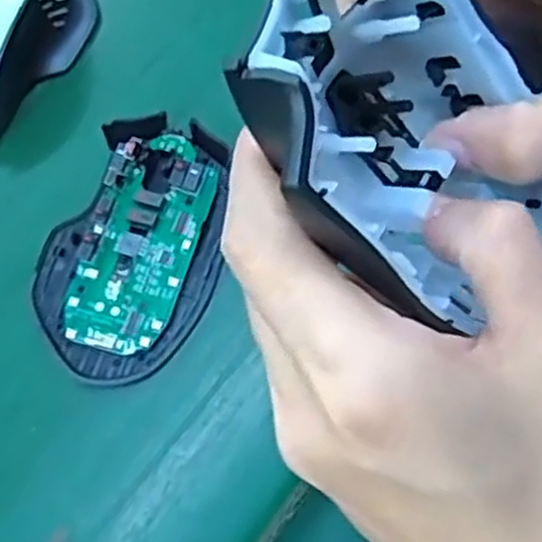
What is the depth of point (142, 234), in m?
0.324
